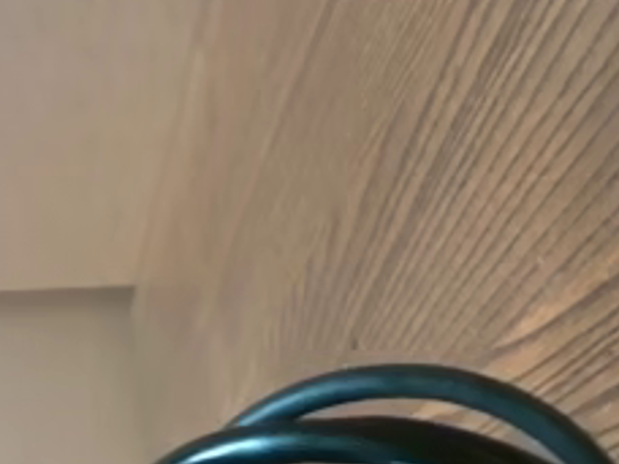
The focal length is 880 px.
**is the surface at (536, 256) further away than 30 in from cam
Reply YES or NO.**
NO

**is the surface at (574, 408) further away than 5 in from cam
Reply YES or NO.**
YES

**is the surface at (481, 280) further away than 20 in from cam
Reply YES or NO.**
NO

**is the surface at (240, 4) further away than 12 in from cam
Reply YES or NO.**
YES

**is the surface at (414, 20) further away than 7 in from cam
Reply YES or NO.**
YES

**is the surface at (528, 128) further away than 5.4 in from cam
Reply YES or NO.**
YES

